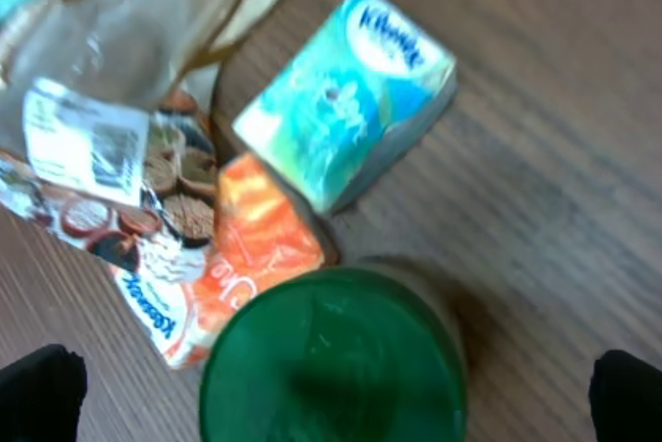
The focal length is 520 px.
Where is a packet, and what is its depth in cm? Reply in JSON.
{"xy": [360, 94], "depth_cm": 18.0}
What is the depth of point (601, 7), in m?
0.199
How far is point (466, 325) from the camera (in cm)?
19.6
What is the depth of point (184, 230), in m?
0.180
